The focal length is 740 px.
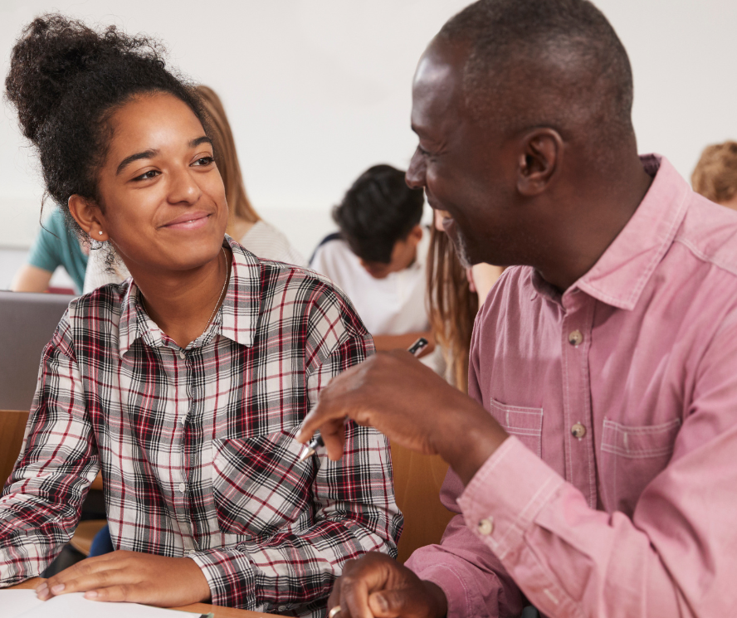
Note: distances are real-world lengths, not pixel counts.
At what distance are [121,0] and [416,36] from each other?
179 centimetres

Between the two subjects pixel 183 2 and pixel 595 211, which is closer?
pixel 595 211

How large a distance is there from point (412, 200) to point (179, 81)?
1526mm

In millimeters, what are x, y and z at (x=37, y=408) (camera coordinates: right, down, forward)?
(-535, 161, 1194)

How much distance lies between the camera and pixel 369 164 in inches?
174

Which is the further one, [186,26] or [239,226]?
[186,26]

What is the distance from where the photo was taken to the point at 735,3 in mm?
4041

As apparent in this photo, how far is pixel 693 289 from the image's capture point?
74cm

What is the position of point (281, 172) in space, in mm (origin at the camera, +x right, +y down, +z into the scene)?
(-523, -827, 4447)

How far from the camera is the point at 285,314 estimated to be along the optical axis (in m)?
1.19

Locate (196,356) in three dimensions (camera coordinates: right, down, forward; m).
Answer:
(-0.28, 0.08, 1.19)

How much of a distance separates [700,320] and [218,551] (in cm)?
68

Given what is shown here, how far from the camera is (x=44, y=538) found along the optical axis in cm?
104

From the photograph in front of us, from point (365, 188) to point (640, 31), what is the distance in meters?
2.35

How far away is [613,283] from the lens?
30.9 inches

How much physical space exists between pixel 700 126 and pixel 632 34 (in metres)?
0.64

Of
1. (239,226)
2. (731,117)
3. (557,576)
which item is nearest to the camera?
(557,576)

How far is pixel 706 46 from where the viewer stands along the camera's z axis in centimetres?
408

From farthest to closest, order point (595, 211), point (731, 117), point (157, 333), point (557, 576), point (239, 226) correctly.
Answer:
1. point (731, 117)
2. point (239, 226)
3. point (157, 333)
4. point (595, 211)
5. point (557, 576)

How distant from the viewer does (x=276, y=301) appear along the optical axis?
3.93ft

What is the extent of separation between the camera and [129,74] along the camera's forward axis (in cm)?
118

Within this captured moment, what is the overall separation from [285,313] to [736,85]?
12.5 ft
